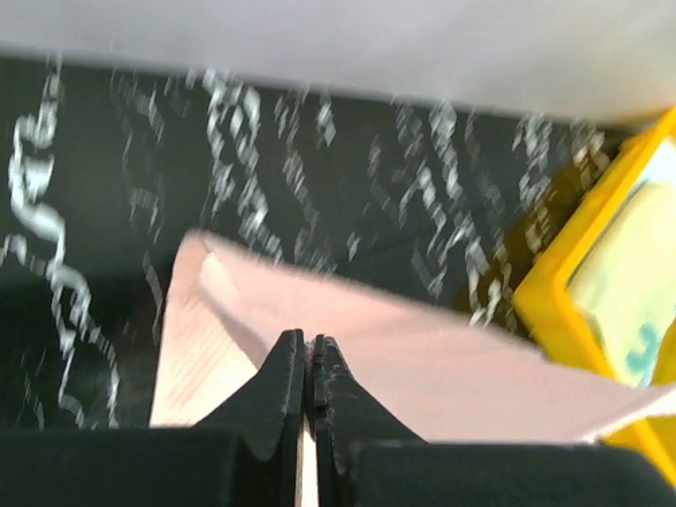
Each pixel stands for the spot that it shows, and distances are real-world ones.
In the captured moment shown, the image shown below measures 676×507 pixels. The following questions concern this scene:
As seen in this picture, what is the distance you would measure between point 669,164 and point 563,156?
0.147 m

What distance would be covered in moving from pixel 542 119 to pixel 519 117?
0.039 m

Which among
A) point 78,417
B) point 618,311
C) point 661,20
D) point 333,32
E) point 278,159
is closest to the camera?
point 78,417

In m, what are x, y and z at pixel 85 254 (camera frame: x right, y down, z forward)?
(-0.150, 0.001, 0.306)

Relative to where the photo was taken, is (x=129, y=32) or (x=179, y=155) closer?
(x=129, y=32)

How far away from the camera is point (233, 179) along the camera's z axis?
37.0 centimetres

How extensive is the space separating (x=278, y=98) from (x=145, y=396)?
0.780ft

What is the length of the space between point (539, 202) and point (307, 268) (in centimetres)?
29.6

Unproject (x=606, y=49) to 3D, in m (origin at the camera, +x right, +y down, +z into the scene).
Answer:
(0.229, -0.174, 0.462)

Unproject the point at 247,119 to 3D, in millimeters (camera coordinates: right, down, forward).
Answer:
(-66, -98, 388)

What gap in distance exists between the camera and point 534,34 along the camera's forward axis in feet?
1.355

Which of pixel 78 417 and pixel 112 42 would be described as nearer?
pixel 78 417

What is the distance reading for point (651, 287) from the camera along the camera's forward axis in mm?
561

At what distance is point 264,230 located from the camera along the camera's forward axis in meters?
0.374

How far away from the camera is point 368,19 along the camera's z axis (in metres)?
0.354

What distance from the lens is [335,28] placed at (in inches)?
14.06

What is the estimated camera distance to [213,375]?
1.077ft

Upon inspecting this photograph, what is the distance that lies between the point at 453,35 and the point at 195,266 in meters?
0.251

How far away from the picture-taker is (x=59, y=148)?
1.022 ft

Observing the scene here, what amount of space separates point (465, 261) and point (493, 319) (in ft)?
0.197

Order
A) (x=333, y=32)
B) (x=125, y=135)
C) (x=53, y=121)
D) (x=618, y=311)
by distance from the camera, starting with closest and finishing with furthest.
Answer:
(x=53, y=121) < (x=125, y=135) < (x=333, y=32) < (x=618, y=311)

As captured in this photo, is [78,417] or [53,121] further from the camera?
[53,121]

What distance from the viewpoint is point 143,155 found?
13.33 inches
